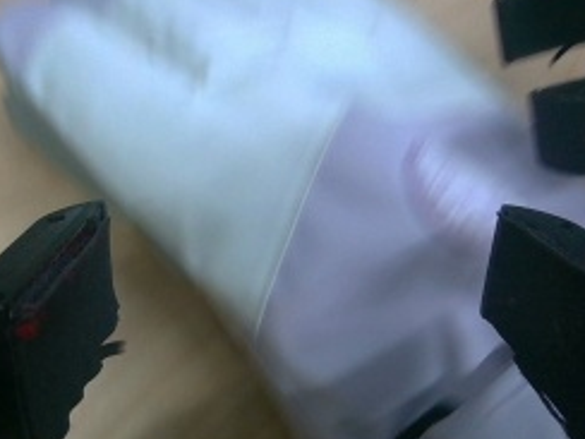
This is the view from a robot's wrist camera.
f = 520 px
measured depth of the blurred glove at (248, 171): 103 mm
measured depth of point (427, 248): 98 mm
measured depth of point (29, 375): 61 mm
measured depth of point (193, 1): 131 mm
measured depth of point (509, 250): 86 mm
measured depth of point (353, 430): 102 mm
